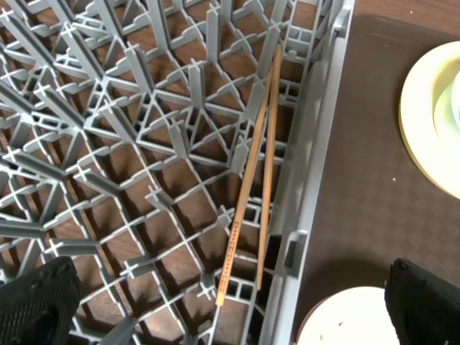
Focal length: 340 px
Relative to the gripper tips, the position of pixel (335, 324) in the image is lower.
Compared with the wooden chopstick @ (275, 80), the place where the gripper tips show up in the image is lower.
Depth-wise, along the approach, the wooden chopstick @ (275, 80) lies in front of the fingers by 261 millimetres.
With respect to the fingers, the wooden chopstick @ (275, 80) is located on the right.
